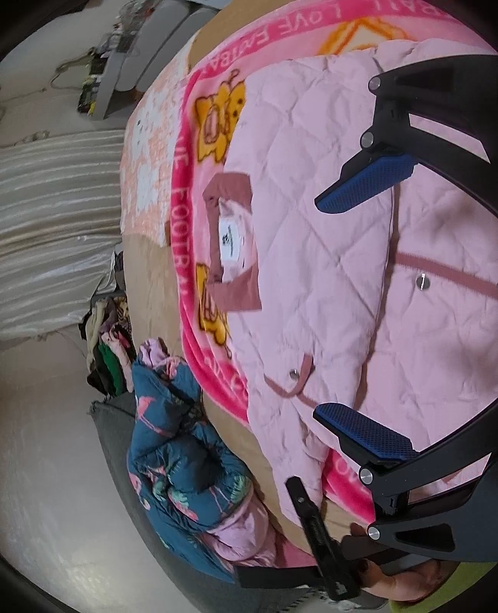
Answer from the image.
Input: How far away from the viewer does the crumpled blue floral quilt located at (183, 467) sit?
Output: Approx. 65.4 cm
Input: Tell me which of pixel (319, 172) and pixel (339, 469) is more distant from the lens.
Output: Pixel (339, 469)
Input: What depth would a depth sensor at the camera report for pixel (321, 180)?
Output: Approx. 20.2 cm
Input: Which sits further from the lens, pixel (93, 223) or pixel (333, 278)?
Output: Pixel (93, 223)
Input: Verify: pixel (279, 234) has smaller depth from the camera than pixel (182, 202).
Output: Yes
